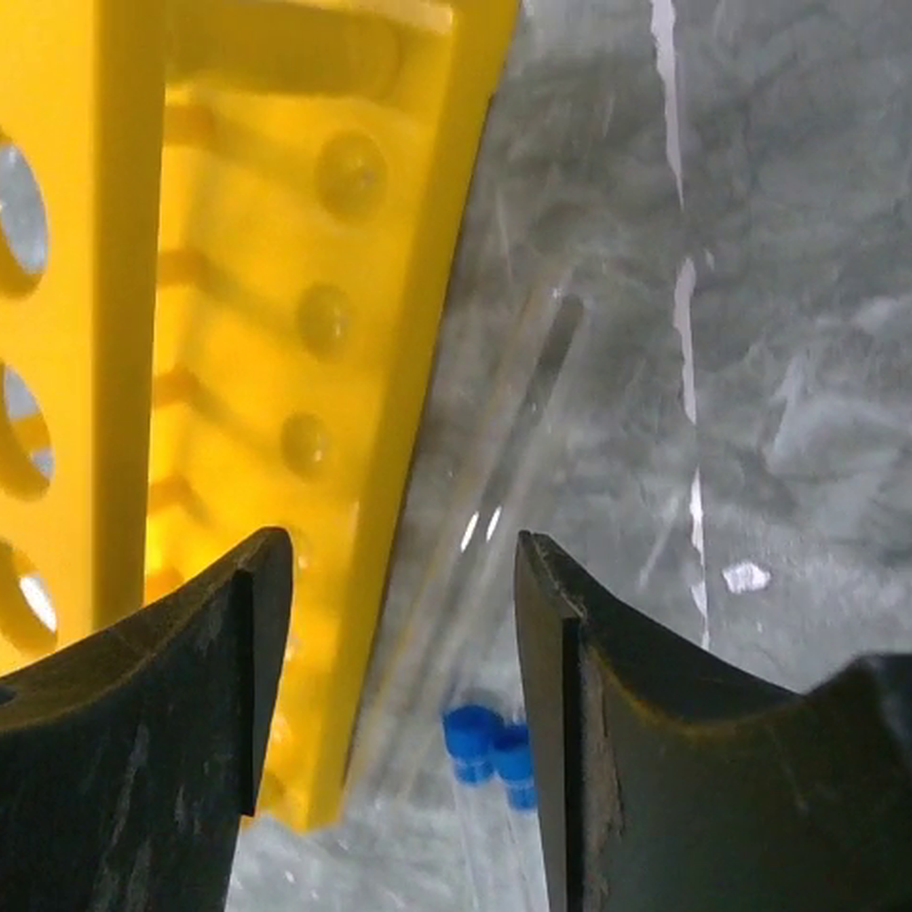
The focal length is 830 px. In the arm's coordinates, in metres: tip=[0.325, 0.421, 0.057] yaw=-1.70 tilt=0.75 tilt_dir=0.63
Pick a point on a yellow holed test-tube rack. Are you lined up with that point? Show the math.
Yellow holed test-tube rack: pixel (221, 323)
Going straight down, the gripper lands at: (518, 477)
Gap right in the image ≈ -0.072 m
Gap up in the image ≈ 0.031 m
Image right, in the arm's axes = (cos(yaw), sin(yaw)) = (cos(-1.70), sin(-1.70)) = (-0.129, -0.992)
Image up, in the arm's axes = (-sin(yaw), cos(yaw)) = (0.992, -0.129)
Move = gap right · image right + gap up · image up = -0.072 · (-0.129, -0.992) + 0.031 · (0.992, -0.129) = (0.040, 0.067) m
New position = tip + move = (0.325, 0.421) + (0.040, 0.067) = (0.365, 0.488) m
Length of the move = √(0.040² + 0.067²) = 0.078 m
Lined up (within 0.02 m)? 0.078 ≥ 0.02, so no
